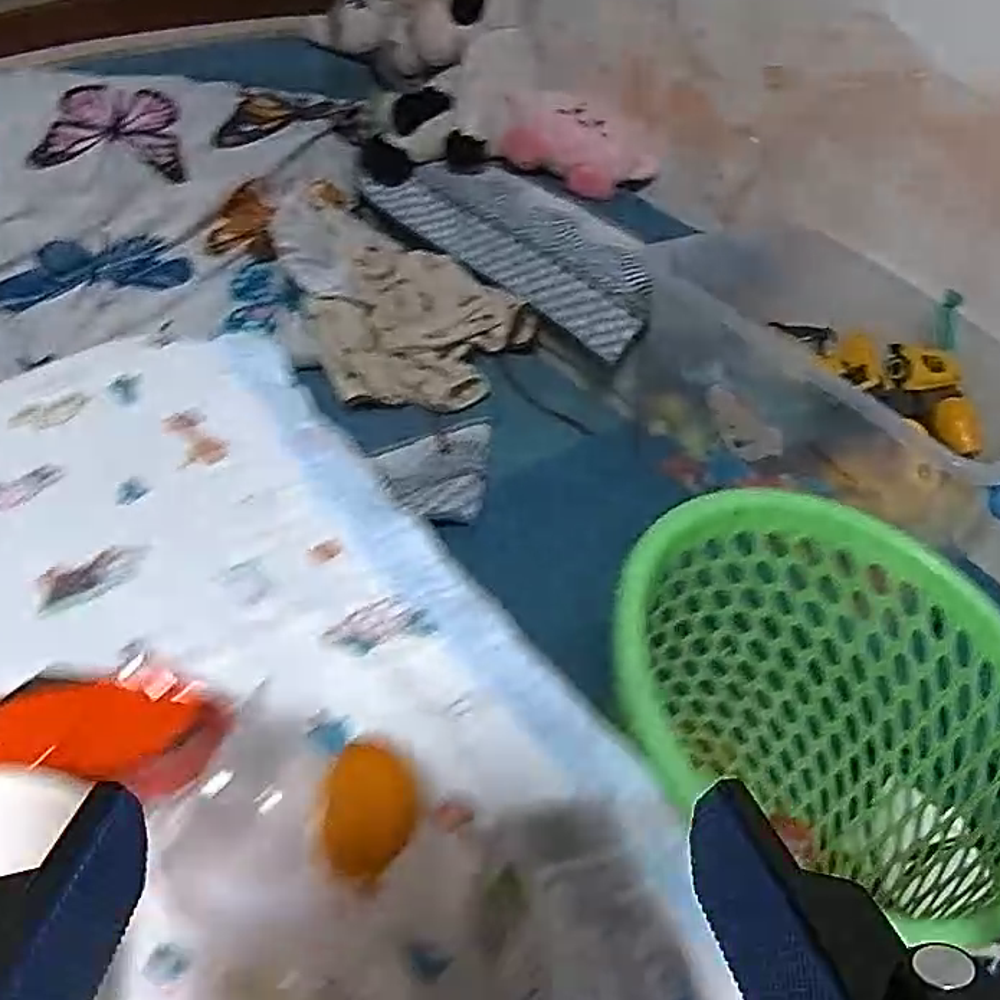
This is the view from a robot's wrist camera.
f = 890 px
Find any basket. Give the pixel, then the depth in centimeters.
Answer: [846, 676], 51.0 cm
